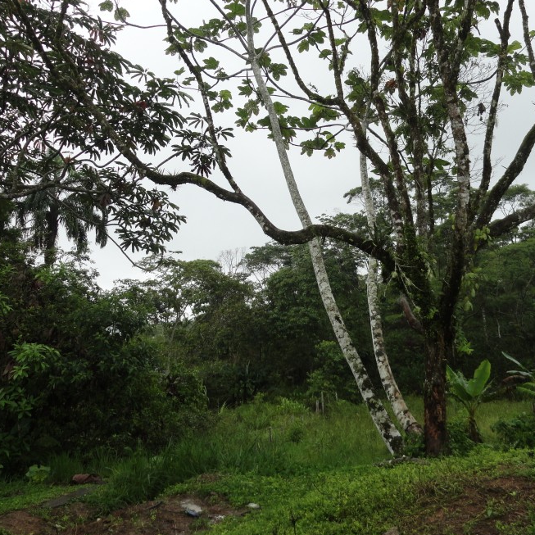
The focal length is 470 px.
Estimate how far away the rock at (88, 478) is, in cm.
530.9
